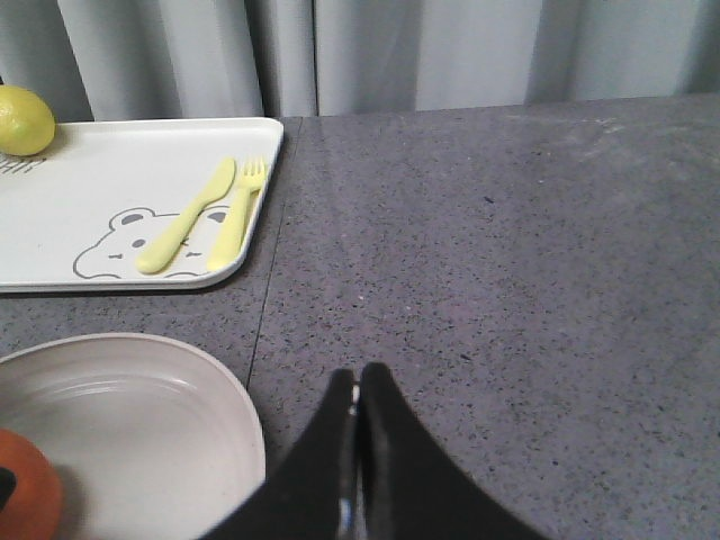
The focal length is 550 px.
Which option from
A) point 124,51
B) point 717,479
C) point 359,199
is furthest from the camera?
point 124,51

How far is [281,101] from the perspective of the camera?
2.031 ft

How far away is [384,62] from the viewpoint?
60.6 cm

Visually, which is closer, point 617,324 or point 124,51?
point 617,324

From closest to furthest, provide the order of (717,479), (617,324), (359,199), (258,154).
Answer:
(717,479)
(617,324)
(359,199)
(258,154)

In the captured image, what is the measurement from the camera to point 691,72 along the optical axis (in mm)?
605

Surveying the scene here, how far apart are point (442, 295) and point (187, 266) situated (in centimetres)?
18.1

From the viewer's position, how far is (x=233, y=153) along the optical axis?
1.772 feet

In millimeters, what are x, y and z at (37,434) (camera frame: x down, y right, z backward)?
(93, -168, -294)

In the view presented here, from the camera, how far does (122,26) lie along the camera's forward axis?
1.916 feet

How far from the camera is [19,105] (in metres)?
0.52

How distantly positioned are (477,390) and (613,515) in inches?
3.31

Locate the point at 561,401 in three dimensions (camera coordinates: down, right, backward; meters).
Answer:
(0.076, 0.108, -0.292)

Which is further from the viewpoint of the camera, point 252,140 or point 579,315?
point 252,140

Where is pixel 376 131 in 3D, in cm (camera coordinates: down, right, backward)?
(-13.1, 2.1, -57.7)

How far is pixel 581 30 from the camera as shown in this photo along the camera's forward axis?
0.59 metres

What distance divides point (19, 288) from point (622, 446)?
379 millimetres

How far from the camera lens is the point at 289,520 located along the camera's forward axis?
2.53 inches

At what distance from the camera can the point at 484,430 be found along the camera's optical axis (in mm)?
280

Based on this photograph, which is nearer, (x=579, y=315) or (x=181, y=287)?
(x=579, y=315)

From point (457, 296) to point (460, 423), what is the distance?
100mm

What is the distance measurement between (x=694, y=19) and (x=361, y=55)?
0.34 meters

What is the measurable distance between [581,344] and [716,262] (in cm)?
13.3
